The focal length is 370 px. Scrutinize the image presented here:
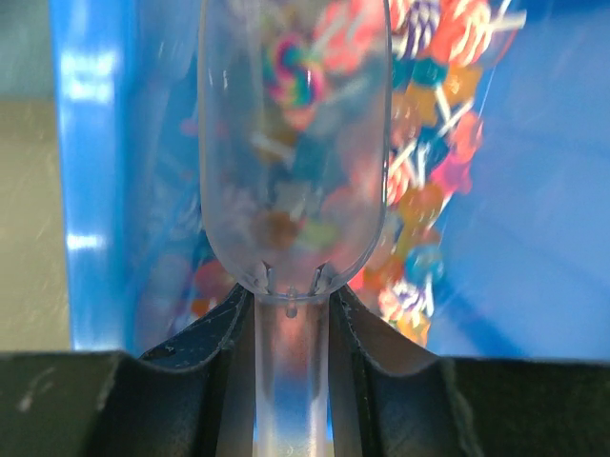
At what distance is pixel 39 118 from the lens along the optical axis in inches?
6.01

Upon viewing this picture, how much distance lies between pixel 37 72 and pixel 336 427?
0.15 meters

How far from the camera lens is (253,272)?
11.7 centimetres

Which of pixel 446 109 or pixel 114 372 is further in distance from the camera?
pixel 446 109

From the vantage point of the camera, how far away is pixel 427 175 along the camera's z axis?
0.729 ft

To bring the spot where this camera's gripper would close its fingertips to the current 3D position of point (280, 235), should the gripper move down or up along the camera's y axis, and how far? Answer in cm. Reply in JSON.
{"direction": "up", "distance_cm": 1.9}

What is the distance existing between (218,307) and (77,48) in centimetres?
10.2

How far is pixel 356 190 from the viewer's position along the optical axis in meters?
0.12

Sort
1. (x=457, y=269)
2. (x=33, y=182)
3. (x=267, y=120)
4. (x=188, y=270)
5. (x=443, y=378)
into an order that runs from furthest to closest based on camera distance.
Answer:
1. (x=457, y=269)
2. (x=188, y=270)
3. (x=33, y=182)
4. (x=267, y=120)
5. (x=443, y=378)

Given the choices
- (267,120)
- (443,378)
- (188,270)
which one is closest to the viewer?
(443,378)

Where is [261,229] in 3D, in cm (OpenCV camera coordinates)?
(-1.3, -0.1, 11.7)

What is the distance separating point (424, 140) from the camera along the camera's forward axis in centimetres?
21.4

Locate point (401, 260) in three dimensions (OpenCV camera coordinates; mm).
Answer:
(61, 18, 235)

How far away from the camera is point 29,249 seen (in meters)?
0.17

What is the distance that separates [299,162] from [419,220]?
13.7 cm

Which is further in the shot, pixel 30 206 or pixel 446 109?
pixel 446 109

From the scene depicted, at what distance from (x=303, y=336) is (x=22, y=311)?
142mm

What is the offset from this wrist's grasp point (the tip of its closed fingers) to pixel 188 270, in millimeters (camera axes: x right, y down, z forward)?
(-57, 0, 45)

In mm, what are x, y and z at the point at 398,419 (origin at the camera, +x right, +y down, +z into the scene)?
(13, 26, 50)

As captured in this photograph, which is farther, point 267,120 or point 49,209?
point 49,209

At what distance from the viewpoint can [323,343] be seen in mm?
123

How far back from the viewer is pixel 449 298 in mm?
256

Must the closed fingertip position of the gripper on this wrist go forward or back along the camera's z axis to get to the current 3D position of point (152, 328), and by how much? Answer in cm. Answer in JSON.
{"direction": "forward", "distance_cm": 4.7}

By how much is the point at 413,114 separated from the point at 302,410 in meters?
0.16

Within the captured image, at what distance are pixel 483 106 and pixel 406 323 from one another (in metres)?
0.14

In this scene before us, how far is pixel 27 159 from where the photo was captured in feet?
0.51

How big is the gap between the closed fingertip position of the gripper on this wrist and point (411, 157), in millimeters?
112
